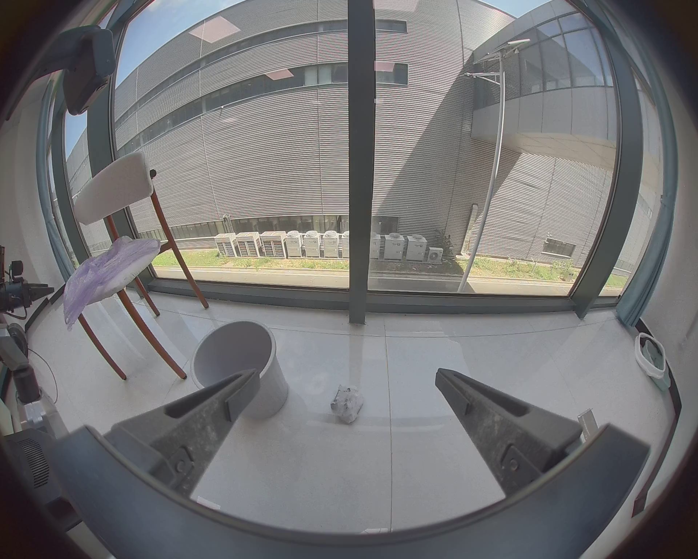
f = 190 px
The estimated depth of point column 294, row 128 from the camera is 53.8 cm.
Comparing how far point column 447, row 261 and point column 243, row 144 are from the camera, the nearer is point column 243, row 144.
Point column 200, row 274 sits 96.3 cm from the camera.
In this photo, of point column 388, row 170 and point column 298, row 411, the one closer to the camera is point column 298, row 411.
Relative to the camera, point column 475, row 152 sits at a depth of 53.2 cm.
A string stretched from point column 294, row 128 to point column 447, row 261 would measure 81.4 cm.
